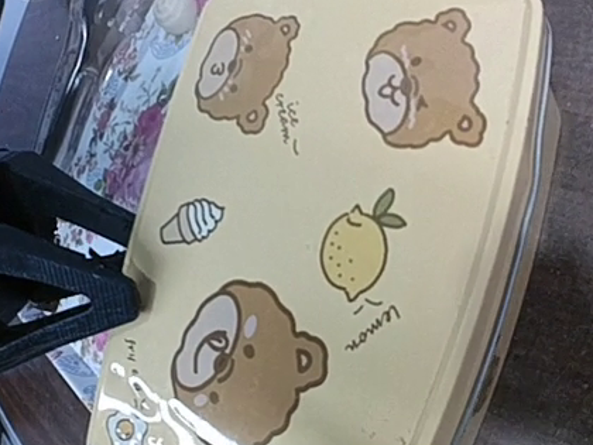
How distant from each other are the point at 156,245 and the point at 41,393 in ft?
0.842

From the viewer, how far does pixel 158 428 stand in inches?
5.42

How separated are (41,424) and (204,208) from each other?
29.2 cm

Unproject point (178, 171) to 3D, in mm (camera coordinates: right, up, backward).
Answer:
(-39, 17, -155)

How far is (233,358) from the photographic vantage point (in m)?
0.126

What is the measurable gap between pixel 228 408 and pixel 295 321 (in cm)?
3.3

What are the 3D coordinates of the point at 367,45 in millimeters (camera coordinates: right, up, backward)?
(20, 47, -122)

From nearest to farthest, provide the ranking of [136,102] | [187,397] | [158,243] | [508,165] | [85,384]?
[508,165], [187,397], [158,243], [85,384], [136,102]

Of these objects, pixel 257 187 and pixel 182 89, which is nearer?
pixel 257 187

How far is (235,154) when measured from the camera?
0.465 ft

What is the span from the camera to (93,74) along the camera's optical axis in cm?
26.2

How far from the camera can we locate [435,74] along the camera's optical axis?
0.359 feet

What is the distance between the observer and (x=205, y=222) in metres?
0.143

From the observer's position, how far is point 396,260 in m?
0.106

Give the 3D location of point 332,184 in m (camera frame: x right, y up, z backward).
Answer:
(0.009, 0.010, -0.120)

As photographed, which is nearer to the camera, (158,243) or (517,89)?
(517,89)

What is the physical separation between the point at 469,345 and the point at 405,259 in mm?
24

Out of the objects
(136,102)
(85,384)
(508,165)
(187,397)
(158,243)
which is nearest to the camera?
(508,165)

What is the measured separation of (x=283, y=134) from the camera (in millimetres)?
132

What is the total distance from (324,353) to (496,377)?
6.5 cm

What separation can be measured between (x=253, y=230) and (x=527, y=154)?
74 mm

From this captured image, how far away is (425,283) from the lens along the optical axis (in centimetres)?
10.1

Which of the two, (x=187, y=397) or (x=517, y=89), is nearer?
(x=517, y=89)
